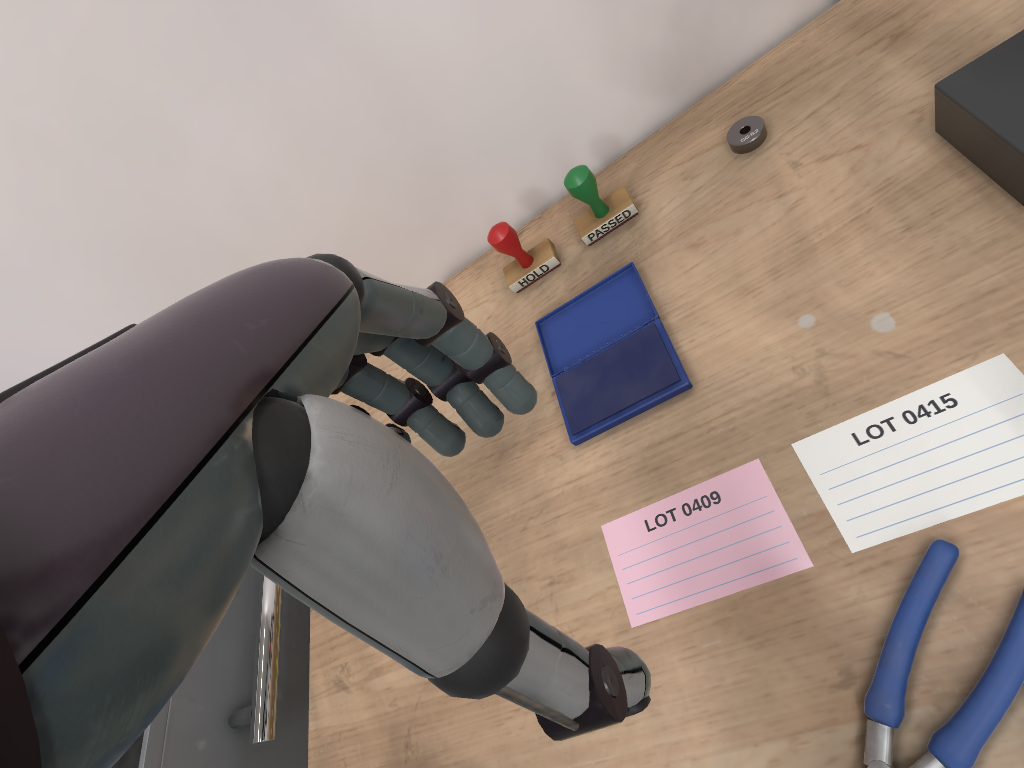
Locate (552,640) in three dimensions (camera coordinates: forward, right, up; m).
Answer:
(0.116, 0.009, -0.054)

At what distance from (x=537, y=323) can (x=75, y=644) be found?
509 millimetres

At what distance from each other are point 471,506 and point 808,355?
30.7cm

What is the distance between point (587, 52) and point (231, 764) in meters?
0.77

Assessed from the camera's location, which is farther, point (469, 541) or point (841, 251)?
point (841, 251)

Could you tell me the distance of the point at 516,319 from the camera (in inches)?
22.80

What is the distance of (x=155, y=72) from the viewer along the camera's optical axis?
0.45 m

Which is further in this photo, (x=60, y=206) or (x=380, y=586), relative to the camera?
(x=60, y=206)

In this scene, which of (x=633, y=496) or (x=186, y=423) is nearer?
(x=186, y=423)

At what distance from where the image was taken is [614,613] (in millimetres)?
401

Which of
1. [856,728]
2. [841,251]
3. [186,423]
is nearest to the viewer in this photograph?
[186,423]

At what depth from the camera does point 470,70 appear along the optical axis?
490 mm

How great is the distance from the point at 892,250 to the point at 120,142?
2.048 ft

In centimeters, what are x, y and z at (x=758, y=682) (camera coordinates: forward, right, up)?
(33.5, 14.9, -18.0)

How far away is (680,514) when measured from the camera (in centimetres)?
40.1

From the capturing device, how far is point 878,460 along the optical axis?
0.34 metres

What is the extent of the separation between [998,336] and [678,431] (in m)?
0.20

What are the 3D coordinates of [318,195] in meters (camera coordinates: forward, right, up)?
(0.558, -0.195, 0.190)

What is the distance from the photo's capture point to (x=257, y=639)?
59.3 cm

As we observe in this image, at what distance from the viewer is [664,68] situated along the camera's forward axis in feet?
1.72

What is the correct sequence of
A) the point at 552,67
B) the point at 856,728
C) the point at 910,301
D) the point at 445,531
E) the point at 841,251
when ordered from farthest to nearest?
the point at 552,67 → the point at 841,251 → the point at 910,301 → the point at 856,728 → the point at 445,531

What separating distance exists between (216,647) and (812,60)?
2.710 ft

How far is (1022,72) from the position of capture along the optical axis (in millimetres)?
341
